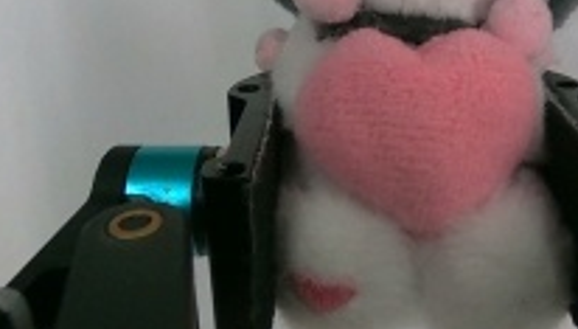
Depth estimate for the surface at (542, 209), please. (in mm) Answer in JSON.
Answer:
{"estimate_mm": 82}
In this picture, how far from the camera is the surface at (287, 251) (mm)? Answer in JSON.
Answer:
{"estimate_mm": 86}
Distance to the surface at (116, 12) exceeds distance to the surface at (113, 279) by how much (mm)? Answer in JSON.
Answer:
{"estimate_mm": 124}
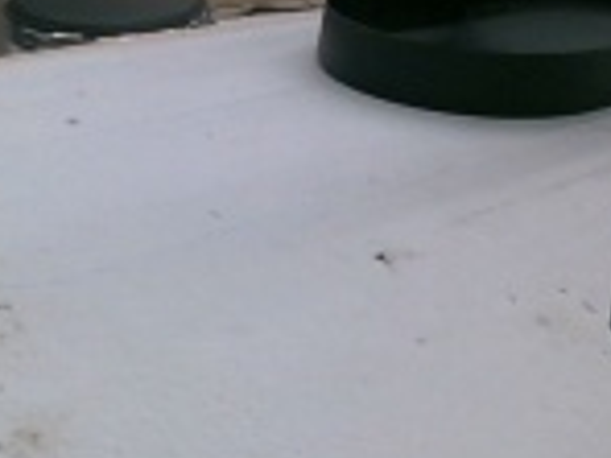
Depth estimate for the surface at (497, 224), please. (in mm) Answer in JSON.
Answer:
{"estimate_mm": 338}
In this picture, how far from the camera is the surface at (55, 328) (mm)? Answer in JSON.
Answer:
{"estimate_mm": 241}
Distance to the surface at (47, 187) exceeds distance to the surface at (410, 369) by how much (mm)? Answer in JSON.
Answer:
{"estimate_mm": 89}
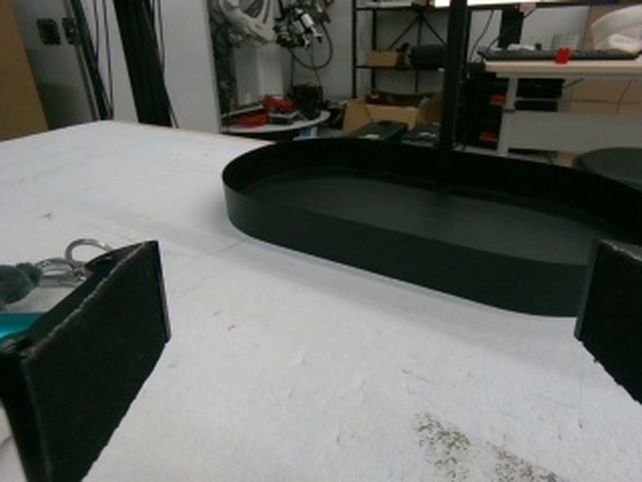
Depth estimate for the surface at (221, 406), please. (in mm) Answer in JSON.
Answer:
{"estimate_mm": 167}
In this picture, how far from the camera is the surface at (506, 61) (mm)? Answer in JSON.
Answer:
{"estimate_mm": 1353}
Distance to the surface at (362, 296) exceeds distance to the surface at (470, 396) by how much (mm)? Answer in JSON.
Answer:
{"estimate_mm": 64}
